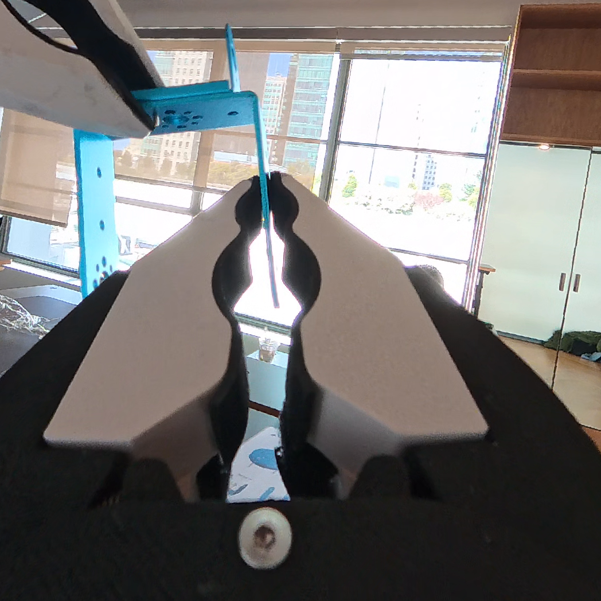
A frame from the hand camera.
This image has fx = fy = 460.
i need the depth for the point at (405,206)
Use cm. ~357.4 centimetres
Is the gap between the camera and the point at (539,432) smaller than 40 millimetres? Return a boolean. false
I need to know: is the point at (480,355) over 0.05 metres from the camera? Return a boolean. true
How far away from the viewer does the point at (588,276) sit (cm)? ~273.1 centimetres
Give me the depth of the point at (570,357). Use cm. ~282.8 centimetres
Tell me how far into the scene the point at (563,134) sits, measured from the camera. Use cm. ~287.4 centimetres
